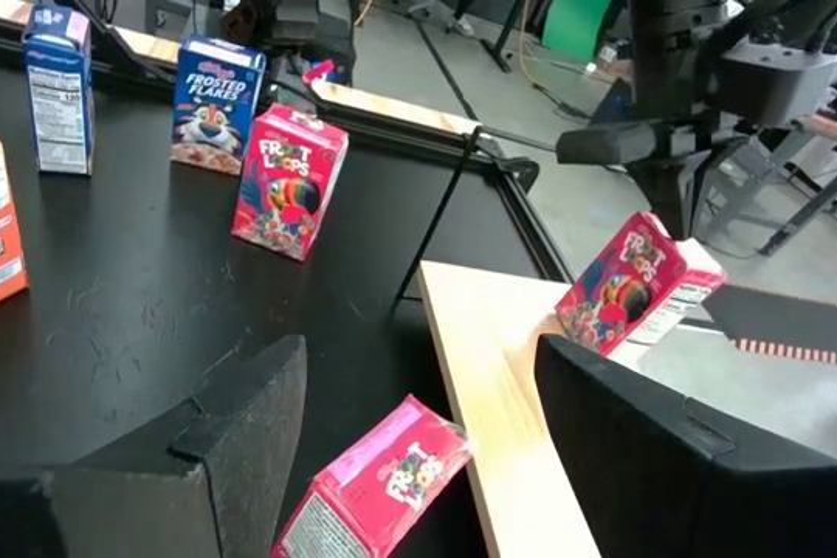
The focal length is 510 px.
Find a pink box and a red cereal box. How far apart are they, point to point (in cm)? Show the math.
Pink box: pixel (653, 276), depth: about 38.3 cm
Red cereal box: pixel (374, 490), depth: about 20.6 cm
Offset in the image plane: about 22.6 cm
Depth offset = 38.3 - 20.6 = 17.7 cm
Straight-line distance = sqrt(offset in the image plane^2 + depth offset^2) = sqrt(22.6^2 + 17.7^2) = 28.7 cm
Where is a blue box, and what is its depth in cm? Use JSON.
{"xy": [222, 68], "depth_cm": 46.7}
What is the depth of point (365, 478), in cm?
20.9
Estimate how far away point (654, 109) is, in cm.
34.0
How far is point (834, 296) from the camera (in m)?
3.026
